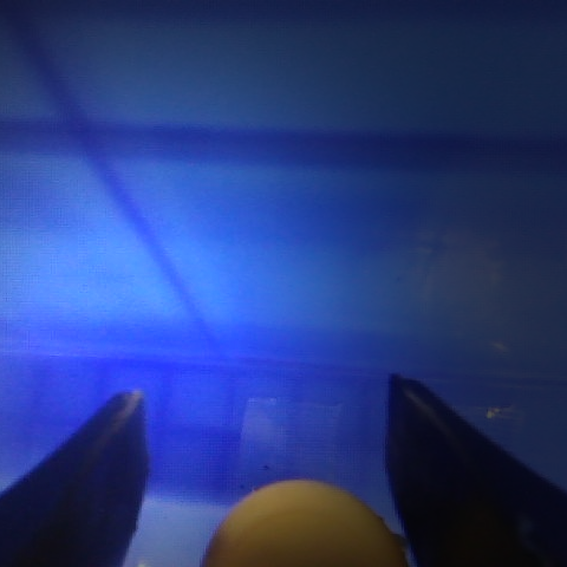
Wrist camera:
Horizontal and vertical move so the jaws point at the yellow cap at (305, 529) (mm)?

right by 6, down by 9

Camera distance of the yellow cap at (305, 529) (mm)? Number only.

104

